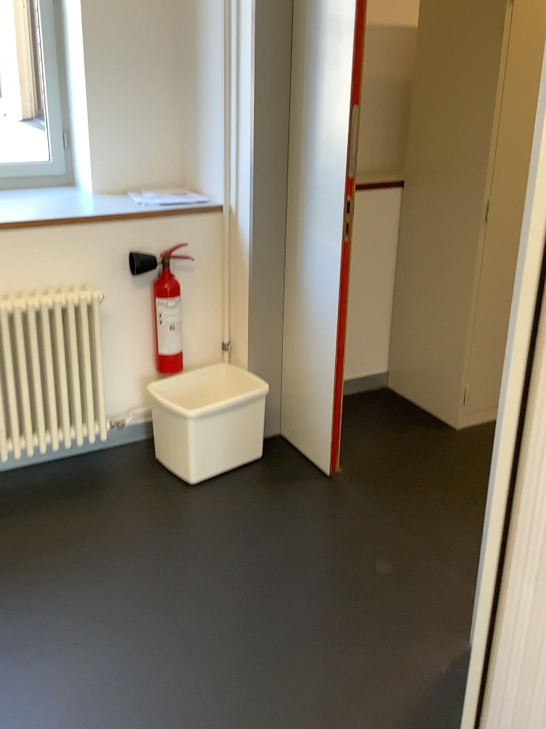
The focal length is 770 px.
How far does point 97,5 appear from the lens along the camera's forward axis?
296cm

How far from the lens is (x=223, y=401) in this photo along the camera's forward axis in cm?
289

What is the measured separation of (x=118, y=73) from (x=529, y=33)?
5.25ft

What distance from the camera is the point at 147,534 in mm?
2598

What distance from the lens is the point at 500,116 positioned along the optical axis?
285 cm

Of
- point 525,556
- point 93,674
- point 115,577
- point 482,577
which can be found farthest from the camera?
point 115,577

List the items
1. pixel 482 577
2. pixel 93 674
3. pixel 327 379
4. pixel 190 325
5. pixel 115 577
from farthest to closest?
pixel 190 325
pixel 327 379
pixel 115 577
pixel 93 674
pixel 482 577

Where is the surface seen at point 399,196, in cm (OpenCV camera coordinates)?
(57, -76, 345)

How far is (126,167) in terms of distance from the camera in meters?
3.26

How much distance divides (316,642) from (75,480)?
1.20m

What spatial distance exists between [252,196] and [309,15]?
66 centimetres

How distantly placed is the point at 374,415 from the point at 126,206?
57.4 inches

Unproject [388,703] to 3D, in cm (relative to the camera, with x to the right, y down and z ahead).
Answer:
(29, 84, 197)

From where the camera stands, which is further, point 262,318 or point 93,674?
point 262,318

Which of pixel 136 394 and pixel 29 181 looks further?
pixel 29 181

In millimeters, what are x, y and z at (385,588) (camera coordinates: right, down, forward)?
(339, 676, 2372)

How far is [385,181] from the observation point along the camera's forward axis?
360cm

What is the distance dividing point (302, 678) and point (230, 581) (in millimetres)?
433

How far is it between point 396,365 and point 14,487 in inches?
70.6

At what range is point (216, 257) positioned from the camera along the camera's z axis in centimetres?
311

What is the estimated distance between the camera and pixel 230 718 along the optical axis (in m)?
1.91

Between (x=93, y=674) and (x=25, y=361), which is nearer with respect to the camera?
(x=93, y=674)

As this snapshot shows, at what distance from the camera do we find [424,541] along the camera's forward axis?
2.60 metres
